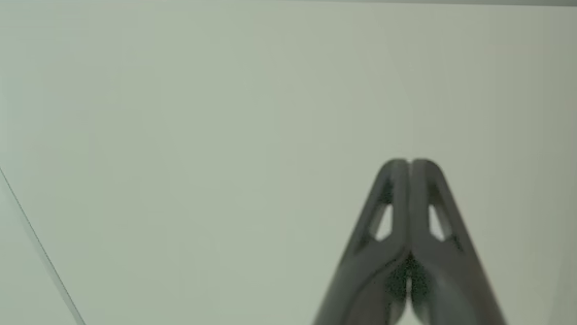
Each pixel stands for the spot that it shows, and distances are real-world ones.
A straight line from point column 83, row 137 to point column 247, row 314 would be 19 inches long.
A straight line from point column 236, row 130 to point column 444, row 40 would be 14 inches long.
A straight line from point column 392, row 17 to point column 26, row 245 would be 34 inches long.
